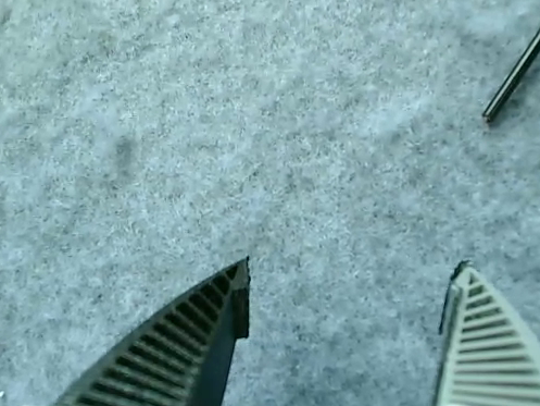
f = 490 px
The range from the camera to pixel column 59, row 101 is 0.184 metres.
Pixel column 518, row 293 appears at a camera distance of 0.129 metres.
In this image, the depth of pixel column 394, row 232 is roughly 0.140 metres.
Of pixel column 60, row 201 and pixel column 409, row 183, the one nearer the lens is pixel column 409, row 183.
The depth of pixel column 234, row 117 is 0.161 metres.
